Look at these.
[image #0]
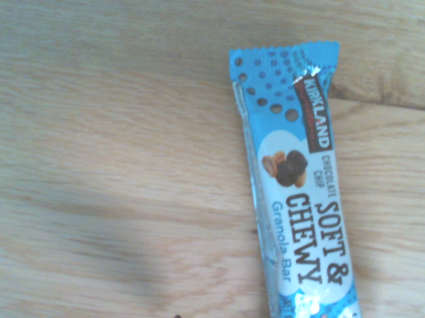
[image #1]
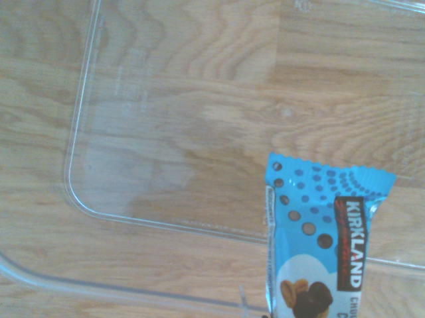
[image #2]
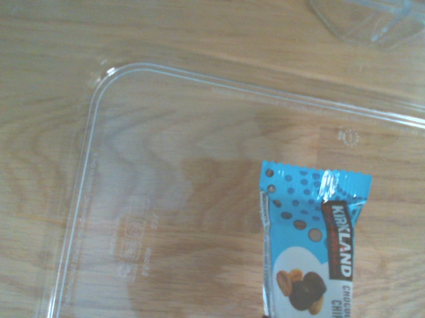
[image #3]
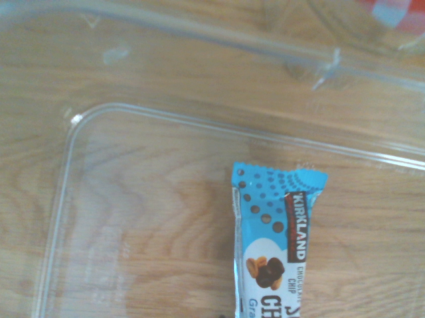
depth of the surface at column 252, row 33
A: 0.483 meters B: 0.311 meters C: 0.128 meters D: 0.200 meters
D: 0.200 meters
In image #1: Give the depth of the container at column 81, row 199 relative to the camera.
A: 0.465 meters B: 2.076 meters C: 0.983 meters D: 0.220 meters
D: 0.220 meters
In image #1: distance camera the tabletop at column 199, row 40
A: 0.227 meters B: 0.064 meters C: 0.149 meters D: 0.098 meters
A: 0.227 meters
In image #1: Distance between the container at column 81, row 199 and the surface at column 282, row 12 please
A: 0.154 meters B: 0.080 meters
A: 0.154 meters
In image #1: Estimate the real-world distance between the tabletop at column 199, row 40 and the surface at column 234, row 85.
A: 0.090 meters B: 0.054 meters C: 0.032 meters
C: 0.032 meters
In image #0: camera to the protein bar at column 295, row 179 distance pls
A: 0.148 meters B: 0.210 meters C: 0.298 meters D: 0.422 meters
A: 0.148 meters
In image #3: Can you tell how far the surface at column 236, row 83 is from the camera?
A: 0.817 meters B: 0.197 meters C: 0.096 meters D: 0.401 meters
B: 0.197 meters
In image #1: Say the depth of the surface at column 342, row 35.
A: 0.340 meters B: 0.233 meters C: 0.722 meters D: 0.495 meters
B: 0.233 meters
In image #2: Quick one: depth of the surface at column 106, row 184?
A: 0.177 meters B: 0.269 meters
A: 0.177 meters
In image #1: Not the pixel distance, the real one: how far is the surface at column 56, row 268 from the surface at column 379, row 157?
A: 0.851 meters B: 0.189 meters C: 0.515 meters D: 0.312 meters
B: 0.189 meters
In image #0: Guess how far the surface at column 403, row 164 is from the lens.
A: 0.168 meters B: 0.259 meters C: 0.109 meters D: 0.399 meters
A: 0.168 meters
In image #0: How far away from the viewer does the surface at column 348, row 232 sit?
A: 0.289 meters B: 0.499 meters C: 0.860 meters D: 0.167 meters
D: 0.167 meters
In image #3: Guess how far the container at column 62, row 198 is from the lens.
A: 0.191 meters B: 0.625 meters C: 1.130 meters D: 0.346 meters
A: 0.191 meters
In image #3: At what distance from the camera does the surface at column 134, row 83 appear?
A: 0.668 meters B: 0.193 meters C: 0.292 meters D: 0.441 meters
B: 0.193 meters
